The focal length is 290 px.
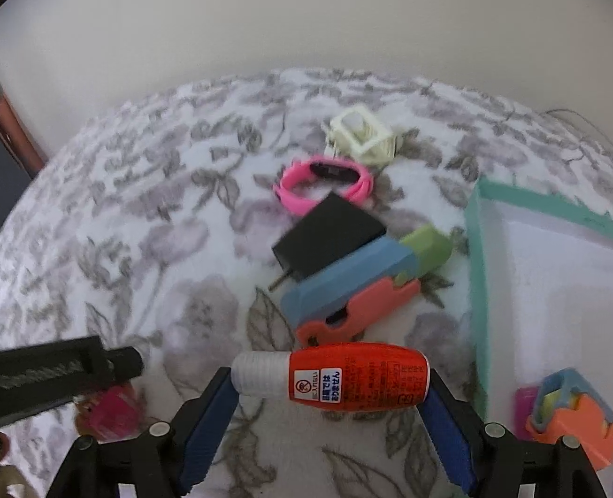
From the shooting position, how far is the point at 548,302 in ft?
0.43

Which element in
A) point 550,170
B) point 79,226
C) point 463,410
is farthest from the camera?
point 79,226

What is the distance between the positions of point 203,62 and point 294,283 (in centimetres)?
49.3

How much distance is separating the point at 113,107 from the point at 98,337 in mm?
723

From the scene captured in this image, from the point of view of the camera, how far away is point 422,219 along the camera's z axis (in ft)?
0.60

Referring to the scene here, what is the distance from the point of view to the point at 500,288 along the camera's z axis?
0.14m

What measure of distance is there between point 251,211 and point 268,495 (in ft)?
0.60

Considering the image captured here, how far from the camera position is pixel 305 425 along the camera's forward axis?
12.2 centimetres

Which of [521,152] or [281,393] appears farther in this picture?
[521,152]

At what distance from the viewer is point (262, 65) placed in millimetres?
412

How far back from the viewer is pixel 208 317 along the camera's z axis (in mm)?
166

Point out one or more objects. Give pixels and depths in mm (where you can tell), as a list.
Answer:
- teal-rimmed white tray [478,291]: 130 mm
- orange-blue block [572,414]
- black charger [328,239]: 150 mm
- white cap [262,374]: 99 mm
- toy dog [112,411]: 108 mm
- pink wristband [324,180]: 217 mm

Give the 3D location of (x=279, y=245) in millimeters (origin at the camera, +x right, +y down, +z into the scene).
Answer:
(-14, -2, 157)

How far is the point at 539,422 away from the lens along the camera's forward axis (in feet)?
0.26

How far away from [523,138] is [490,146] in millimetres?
62

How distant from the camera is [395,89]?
30.0cm

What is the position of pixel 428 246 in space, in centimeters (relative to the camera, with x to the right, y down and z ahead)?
(6.3, -0.3, 14.1)

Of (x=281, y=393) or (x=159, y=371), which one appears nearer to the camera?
(x=281, y=393)
